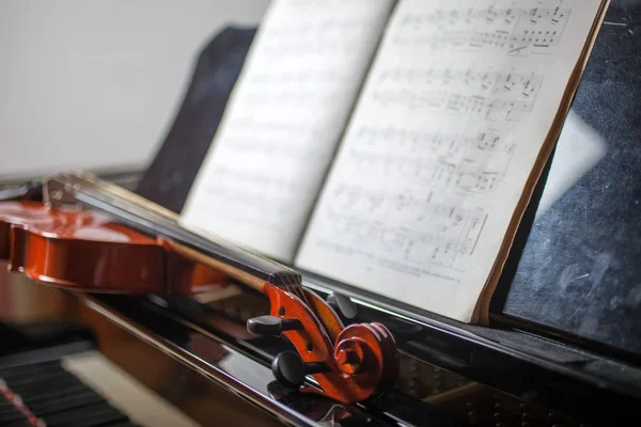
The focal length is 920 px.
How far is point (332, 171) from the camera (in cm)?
69.8
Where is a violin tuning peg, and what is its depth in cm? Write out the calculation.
Position in the image: (293, 368)
Endpoints: (271, 368), (327, 369)
Size in the image = √((327 − 271)² + (369 − 368)²) = 56 px
Actual size ≈ 3.2 cm
Distance = focal length × actual size / size in the image = 920 × 3.2 / 56 = 52.6 cm
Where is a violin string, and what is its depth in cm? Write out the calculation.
Position in the image: (165, 217)
Endpoints: (73, 176), (308, 300)
Size in the image = √((308 − 73)² + (300 − 176)²) = 266 px
Actual size ≈ 23.2 cm
Distance = focal length × actual size / size in the image = 920 × 23.2 / 266 = 80.2 cm
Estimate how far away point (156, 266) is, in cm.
69.0
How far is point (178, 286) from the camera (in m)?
0.692
